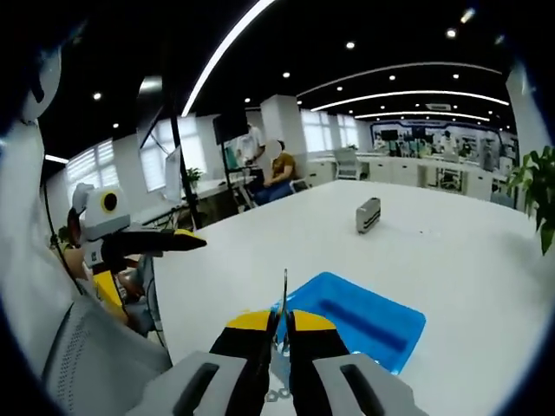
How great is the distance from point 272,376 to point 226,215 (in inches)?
105.87

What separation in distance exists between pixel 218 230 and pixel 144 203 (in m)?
3.72

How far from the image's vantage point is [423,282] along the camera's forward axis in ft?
0.79

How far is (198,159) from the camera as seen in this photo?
375.7 centimetres

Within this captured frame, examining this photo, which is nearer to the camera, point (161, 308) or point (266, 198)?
point (161, 308)

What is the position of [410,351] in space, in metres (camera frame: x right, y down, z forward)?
(0.126, 0.126, 0.108)

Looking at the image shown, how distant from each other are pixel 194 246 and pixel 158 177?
4.06 metres

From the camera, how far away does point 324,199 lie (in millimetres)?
794

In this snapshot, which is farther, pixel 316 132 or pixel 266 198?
pixel 316 132

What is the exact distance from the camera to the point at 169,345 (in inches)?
7.94

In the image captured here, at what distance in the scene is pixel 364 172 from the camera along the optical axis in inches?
103.75

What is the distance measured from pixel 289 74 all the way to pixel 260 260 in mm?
3620

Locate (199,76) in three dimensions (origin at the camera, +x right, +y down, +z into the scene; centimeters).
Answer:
(-116.8, -209.6, 183.0)

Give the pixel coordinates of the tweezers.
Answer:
[283,302]

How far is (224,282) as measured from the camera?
354 mm

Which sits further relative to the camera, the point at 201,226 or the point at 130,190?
the point at 130,190

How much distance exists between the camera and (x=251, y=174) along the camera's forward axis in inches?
95.22

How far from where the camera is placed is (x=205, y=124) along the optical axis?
366.2 centimetres
